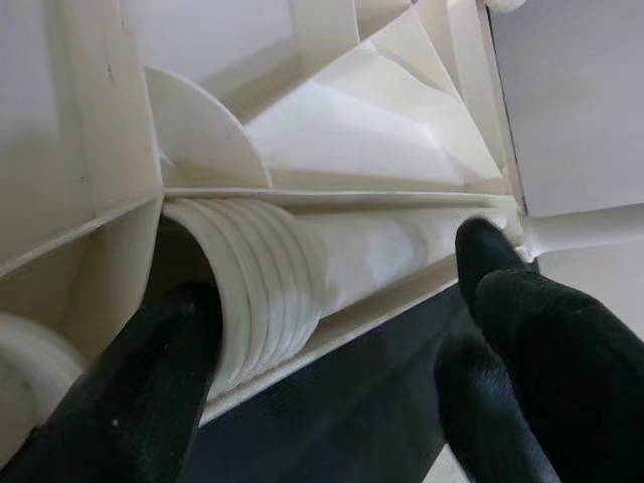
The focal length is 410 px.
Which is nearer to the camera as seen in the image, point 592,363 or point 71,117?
point 592,363

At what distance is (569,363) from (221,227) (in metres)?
0.065

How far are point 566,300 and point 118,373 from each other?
75 millimetres

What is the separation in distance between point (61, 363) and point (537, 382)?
0.086m

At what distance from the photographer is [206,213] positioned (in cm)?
8.2

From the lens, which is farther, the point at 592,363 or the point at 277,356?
the point at 277,356

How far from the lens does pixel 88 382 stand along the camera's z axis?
6.2 centimetres

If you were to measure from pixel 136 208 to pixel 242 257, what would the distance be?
0.025 metres

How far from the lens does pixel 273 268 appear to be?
0.087 metres

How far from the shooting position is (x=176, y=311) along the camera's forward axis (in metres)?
0.072

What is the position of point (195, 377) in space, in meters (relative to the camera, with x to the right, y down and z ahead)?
(-0.023, 0.024, 0.072)

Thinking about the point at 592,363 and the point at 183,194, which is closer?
the point at 592,363

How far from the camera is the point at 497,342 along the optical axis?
0.082 metres

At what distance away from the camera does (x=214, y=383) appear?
0.079 meters

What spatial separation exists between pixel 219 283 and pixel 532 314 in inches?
2.24

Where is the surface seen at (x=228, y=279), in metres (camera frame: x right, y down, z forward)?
(-0.019, 0.007, 0.078)

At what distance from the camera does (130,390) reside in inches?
2.39

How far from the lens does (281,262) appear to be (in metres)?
0.089

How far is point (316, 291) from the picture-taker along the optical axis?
0.326ft

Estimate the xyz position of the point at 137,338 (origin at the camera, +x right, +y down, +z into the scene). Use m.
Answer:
(-0.031, 0.016, 0.066)
